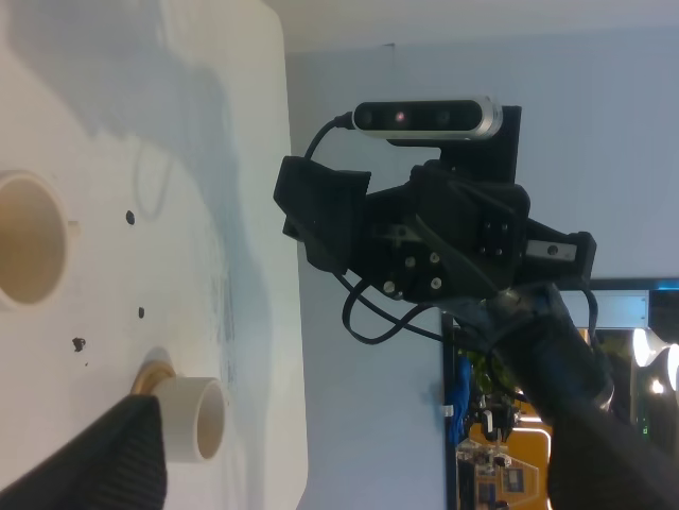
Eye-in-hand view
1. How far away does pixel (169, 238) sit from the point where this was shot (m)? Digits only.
0.386
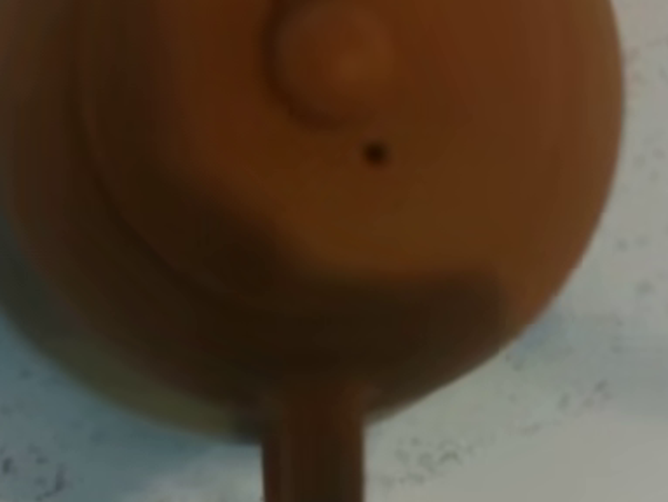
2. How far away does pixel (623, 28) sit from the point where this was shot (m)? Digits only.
0.204
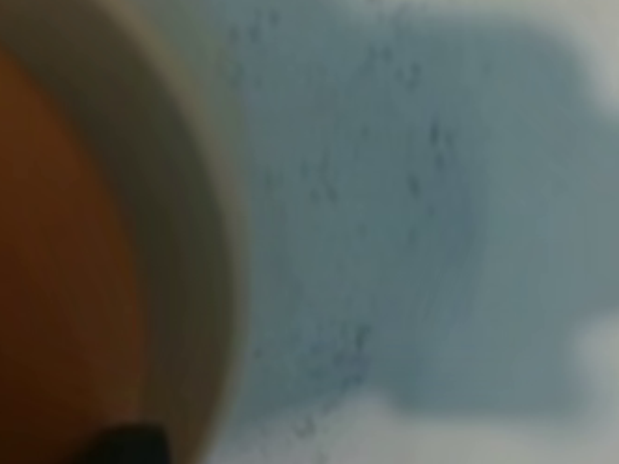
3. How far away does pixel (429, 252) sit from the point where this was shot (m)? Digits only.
0.153
